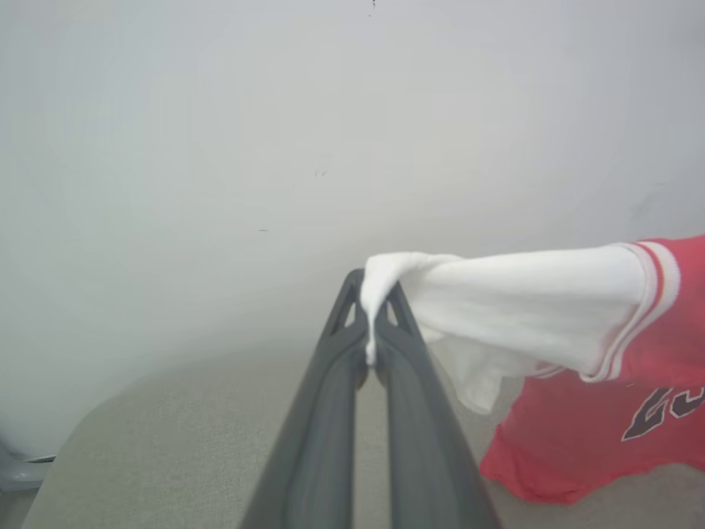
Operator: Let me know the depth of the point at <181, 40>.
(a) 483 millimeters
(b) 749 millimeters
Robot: (a) 483 millimeters
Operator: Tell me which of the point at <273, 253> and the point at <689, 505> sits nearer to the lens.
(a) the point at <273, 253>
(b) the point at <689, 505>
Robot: (b) the point at <689, 505>
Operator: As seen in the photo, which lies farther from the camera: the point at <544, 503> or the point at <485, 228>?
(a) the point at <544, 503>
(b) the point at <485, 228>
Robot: (b) the point at <485, 228>
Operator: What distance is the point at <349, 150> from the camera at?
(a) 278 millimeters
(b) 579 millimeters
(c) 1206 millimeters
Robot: (b) 579 millimeters
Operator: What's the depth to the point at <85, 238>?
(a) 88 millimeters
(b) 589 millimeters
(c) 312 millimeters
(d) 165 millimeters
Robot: (b) 589 millimeters
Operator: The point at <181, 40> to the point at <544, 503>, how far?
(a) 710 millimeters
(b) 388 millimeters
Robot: (a) 710 millimeters
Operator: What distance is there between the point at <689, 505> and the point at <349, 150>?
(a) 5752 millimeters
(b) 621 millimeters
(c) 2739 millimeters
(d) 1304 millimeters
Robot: (b) 621 millimeters
